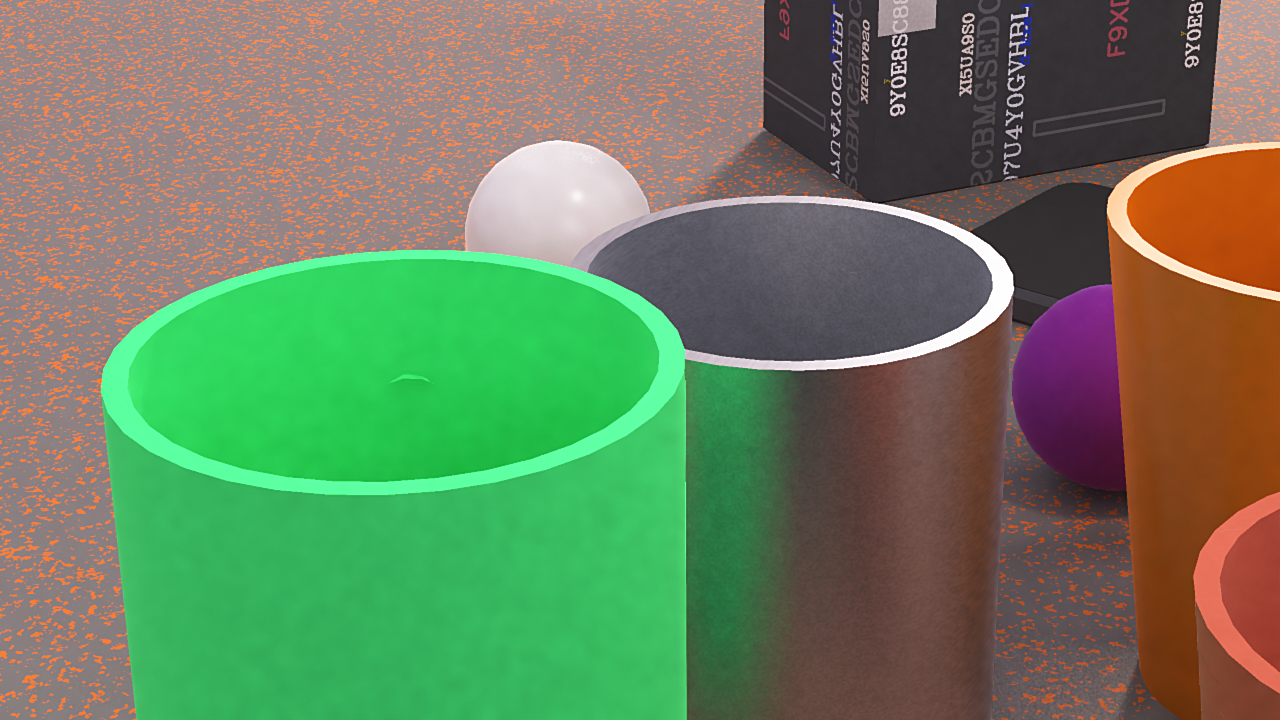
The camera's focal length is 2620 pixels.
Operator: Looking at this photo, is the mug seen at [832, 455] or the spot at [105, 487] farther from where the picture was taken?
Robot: I think the spot at [105, 487].
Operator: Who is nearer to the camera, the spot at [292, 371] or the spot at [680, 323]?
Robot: The spot at [292, 371] is nearer.
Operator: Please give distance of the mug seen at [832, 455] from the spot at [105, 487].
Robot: Straight line: 18.9 centimeters.
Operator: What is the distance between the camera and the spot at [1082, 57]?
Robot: About 64.6 centimeters from the camera.
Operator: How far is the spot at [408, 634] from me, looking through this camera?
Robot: Its depth is about 28.3 centimeters.
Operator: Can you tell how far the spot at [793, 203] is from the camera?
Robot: Depth: 42.4 centimeters.
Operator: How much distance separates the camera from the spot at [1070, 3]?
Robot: Looks like 63.9 centimeters.
